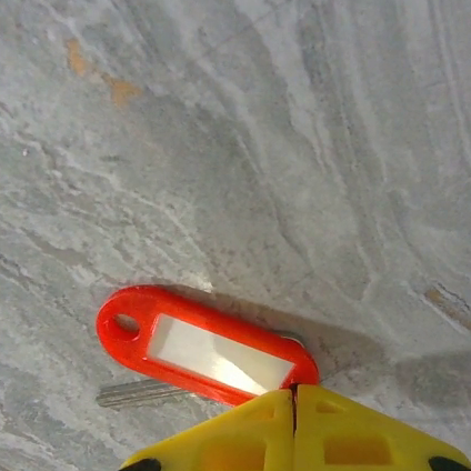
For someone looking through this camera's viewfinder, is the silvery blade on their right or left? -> left
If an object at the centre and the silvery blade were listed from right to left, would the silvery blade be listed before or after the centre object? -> after
